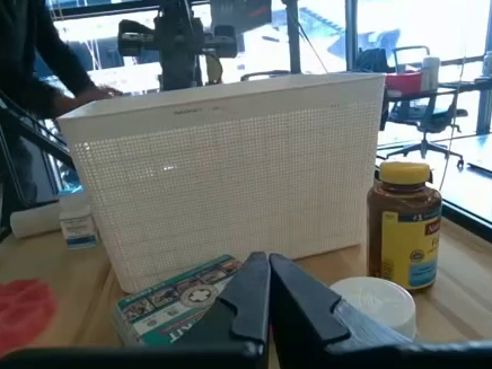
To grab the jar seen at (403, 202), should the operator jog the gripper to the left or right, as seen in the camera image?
right

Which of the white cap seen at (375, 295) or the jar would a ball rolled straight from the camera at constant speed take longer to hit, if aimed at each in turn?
the jar

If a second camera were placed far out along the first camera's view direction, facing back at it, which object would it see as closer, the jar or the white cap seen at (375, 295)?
the jar

